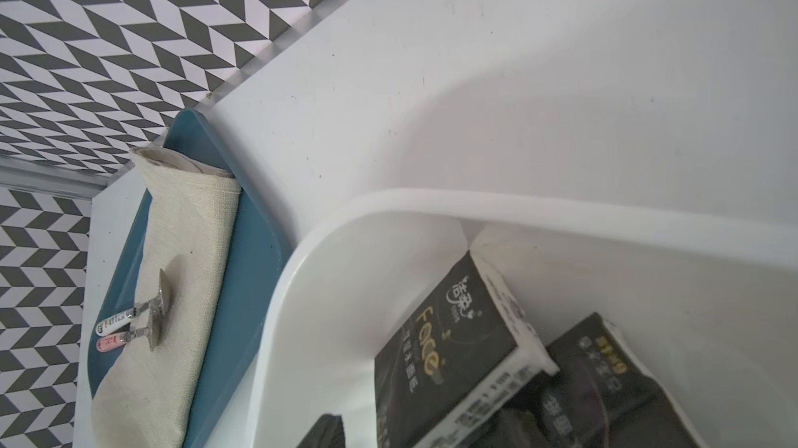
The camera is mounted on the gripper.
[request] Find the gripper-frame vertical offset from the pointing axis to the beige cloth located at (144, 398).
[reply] down by 14.7 centimeters
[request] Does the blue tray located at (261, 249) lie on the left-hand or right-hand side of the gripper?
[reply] left
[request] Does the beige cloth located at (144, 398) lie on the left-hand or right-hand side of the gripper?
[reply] left
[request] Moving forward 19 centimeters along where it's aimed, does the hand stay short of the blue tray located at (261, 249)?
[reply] no
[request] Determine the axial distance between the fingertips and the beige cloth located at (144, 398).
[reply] about 12.2 centimeters
